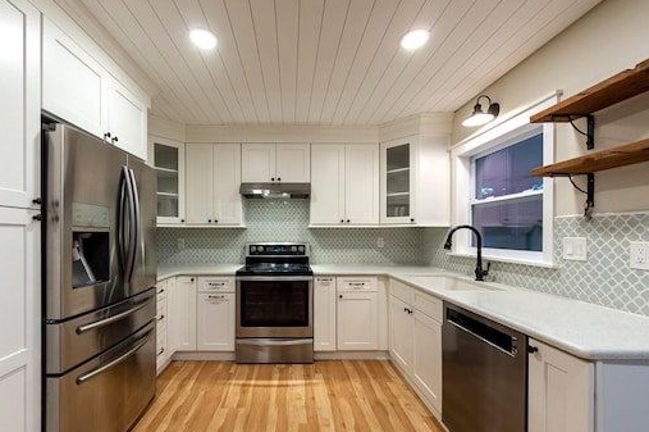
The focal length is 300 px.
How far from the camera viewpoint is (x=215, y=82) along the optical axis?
7.59ft

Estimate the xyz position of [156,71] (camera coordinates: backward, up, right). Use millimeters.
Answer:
(-2093, 1059, -1243)

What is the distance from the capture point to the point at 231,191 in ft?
11.0

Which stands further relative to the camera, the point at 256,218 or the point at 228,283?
the point at 256,218

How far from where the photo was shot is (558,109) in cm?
170

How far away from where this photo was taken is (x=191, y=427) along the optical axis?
192 cm

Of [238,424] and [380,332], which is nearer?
[238,424]

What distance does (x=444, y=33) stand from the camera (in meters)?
1.89

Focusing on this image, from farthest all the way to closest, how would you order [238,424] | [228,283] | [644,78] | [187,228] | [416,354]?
[187,228], [228,283], [416,354], [238,424], [644,78]

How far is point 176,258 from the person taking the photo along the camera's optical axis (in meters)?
3.49

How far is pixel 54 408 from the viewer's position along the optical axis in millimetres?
1220

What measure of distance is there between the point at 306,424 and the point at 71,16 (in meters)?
2.76

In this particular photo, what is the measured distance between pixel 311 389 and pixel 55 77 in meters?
2.68

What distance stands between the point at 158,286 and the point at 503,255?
284cm

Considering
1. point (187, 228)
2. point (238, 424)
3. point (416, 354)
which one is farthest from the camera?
point (187, 228)

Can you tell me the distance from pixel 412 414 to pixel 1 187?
2.69 metres

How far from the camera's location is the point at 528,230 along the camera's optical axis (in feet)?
7.78

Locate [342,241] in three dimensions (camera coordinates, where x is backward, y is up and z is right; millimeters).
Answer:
(-3748, -316, 181)

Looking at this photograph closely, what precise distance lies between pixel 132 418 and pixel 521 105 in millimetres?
3318

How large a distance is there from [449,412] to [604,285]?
1089 millimetres

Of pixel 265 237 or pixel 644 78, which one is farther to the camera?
pixel 265 237

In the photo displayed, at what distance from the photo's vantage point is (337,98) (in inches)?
108

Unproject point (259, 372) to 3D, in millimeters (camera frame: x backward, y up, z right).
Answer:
(-2751, -1455, -631)
